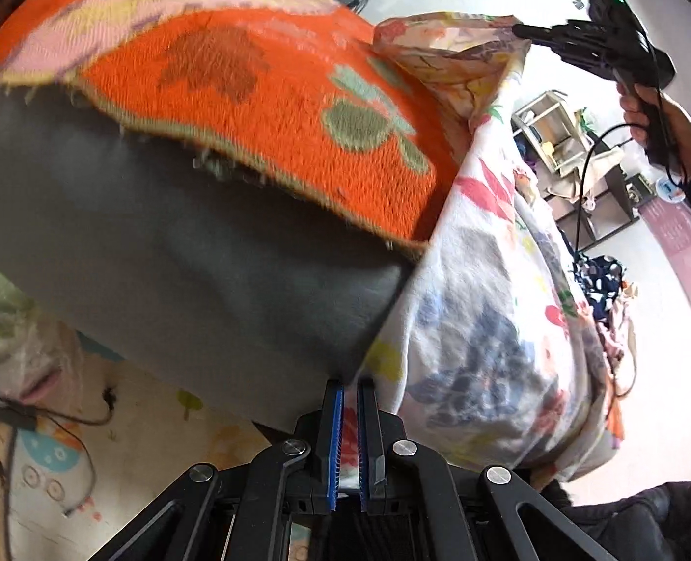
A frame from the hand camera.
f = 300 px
* **depth reading for the surface at column 443, row 312 (inches):** 4
* **the surface at column 553, row 301 camera distance (inches):** 8
* **estimated depth of the surface at column 486, row 305 (inches):** 4
* **the surface at column 387, row 462/the surface at column 472, row 396 closer to camera:** surface at column 387, row 462
* **the surface at column 111, row 436 depth (inches):** 15
